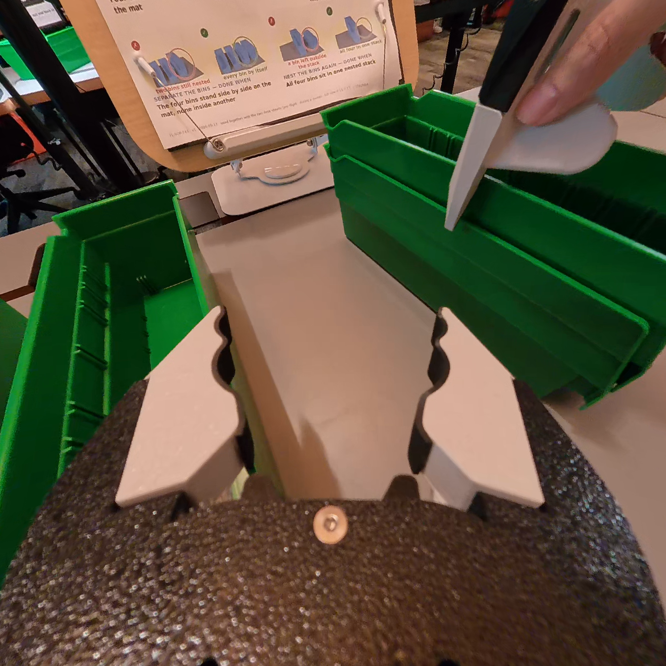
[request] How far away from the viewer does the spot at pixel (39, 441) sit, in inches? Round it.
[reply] 5
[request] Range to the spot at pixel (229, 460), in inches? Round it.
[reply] 3
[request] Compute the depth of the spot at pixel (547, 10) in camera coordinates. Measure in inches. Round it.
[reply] 4
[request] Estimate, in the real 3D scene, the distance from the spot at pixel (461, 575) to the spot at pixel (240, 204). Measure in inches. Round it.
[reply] 18
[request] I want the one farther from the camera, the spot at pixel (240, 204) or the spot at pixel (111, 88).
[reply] spot at pixel (240, 204)
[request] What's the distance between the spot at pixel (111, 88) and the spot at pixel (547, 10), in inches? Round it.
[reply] 14
